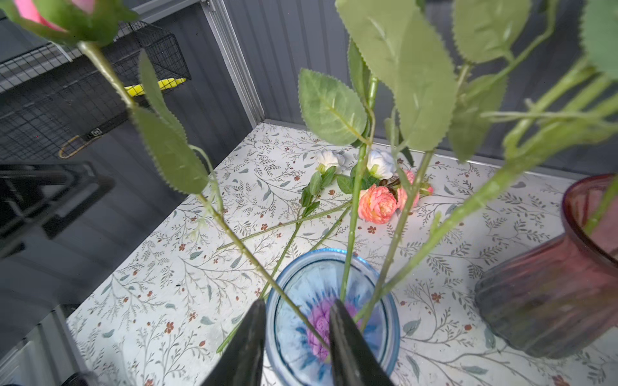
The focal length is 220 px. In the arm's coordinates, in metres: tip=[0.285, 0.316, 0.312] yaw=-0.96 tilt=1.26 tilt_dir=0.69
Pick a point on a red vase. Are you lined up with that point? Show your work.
Red vase: at (548, 295)
Spot straight below the gripper: (325, 355)
Offset right in the image: about 0.213 m
Offset up in the image: about 0.048 m
Image right, in the arm's axes = (cos(yaw), sin(yaw)) = (cos(-0.96), sin(-0.96)) = (0.574, -0.819)
Image up, in the arm's axes = (-sin(yaw), cos(yaw)) = (0.819, 0.574)
Move = offset right * image right + offset up * image up = 0.213 * (0.574, -0.819) + 0.048 * (0.819, 0.574) = (0.162, -0.147) m
Goal = tip + move = (0.285, 0.316) + (0.162, -0.147) = (0.447, 0.169) m
Length of the move = sqrt(0.162^2 + (-0.147)^2) = 0.219 m
Lined up (within 0.02 m)? 0.219 >= 0.02, so no
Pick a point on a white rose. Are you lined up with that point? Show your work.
White rose: at (380, 164)
Spot straight below the gripper: (325, 355)
Offset right in the image: about 0.134 m
Offset up in the image: about 0.334 m
Image right, in the arm's axes = (cos(yaw), sin(yaw)) = (cos(-0.96), sin(-0.96)) = (0.574, -0.819)
Image up, in the arm's axes = (-sin(yaw), cos(yaw)) = (0.819, 0.574)
Move = offset right * image right + offset up * image up = 0.134 * (0.574, -0.819) + 0.334 * (0.819, 0.574) = (0.350, 0.082) m
Goal = tip + move = (0.285, 0.316) + (0.350, 0.082) = (0.635, 0.398) m
Length of the move = sqrt(0.350^2 + 0.082^2) = 0.359 m
Lined up (within 0.02 m)? 0.359 >= 0.02, so no
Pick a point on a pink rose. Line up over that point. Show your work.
Pink rose: at (378, 203)
Spot straight below the gripper: (325, 355)
Offset right in the image: about 0.104 m
Offset up in the image: about 0.238 m
Image right, in the arm's axes = (cos(yaw), sin(yaw)) = (cos(-0.96), sin(-0.96)) = (0.574, -0.819)
Image up, in the arm's axes = (-sin(yaw), cos(yaw)) = (0.819, 0.574)
Move = offset right * image right + offset up * image up = 0.104 * (0.574, -0.819) + 0.238 * (0.819, 0.574) = (0.255, 0.051) m
Goal = tip + move = (0.285, 0.316) + (0.255, 0.051) = (0.540, 0.367) m
Length of the move = sqrt(0.255^2 + 0.051^2) = 0.260 m
Lined up already (within 0.02 m)? 0.260 >= 0.02, so no
